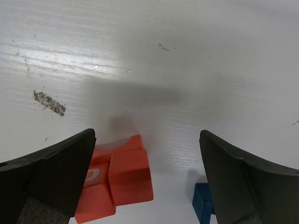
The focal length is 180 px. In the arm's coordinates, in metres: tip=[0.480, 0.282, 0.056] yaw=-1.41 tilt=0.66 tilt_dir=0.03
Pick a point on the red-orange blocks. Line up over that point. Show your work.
Red-orange blocks: pixel (121, 182)
Going straight down, the gripper lands at: (144, 122)
Error right in the picture: about -0.021 m
Error up in the picture: about -0.027 m
Picture right, in the arm's axes = (cos(yaw), sin(yaw)) = (cos(-1.41), sin(-1.41)) = (0.160, -0.987)
Picture up, in the arm's axes = (-sin(yaw), cos(yaw)) = (0.987, 0.160)
Move = error right * picture right + error up * picture up = -0.021 * (0.160, -0.987) + (-0.027) * (0.987, 0.160) = (-0.030, 0.016) m
Target = tip + move = (0.480, 0.282) + (-0.030, 0.016) = (0.450, 0.298) m
Length of the move = sqrt((-0.030)^2 + 0.016^2) = 0.034 m
Lined up before the move (within 0.02 m)? 0.034 >= 0.02, so no
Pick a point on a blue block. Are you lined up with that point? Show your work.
Blue block: pixel (204, 203)
Going straight down, the gripper lands at: (144, 122)
Error right in the picture: about 0.058 m
Error up in the picture: about -0.081 m
Picture right, in the arm's axes = (cos(yaw), sin(yaw)) = (cos(-1.41), sin(-1.41)) = (0.160, -0.987)
Picture up, in the arm's axes = (-sin(yaw), cos(yaw)) = (0.987, 0.160)
Move = error right * picture right + error up * picture up = 0.058 * (0.160, -0.987) + (-0.081) * (0.987, 0.160) = (-0.071, -0.070) m
Target = tip + move = (0.480, 0.282) + (-0.071, -0.070) = (0.409, 0.212) m
Length of the move = sqrt((-0.071)^2 + (-0.070)^2) = 0.100 m
Lined up (within 0.02 m)? 0.100 >= 0.02, so no
